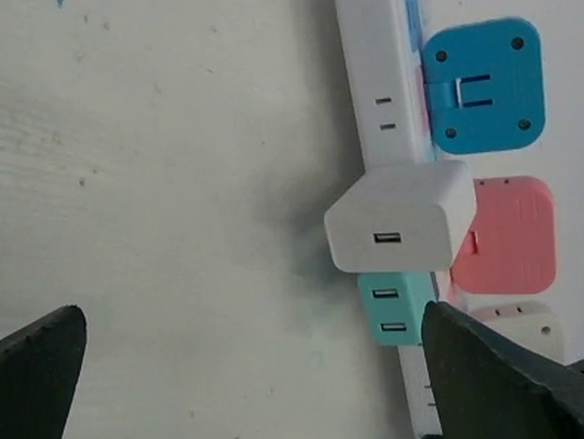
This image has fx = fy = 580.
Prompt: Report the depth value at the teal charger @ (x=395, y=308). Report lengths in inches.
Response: about 11 inches

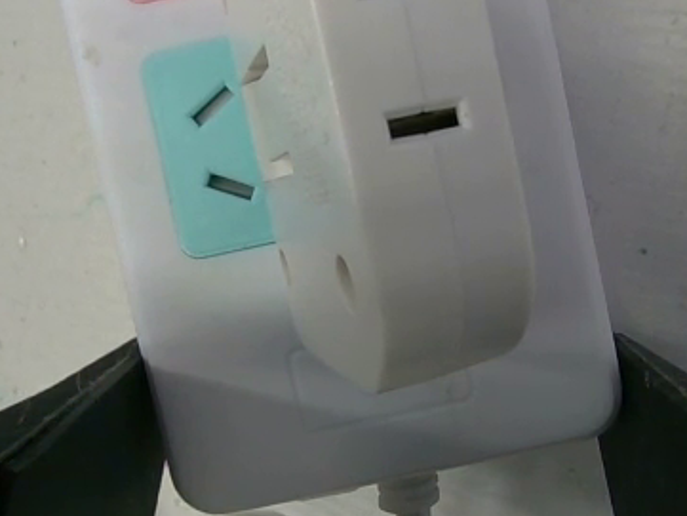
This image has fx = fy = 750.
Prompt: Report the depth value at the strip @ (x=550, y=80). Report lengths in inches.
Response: about 5 inches

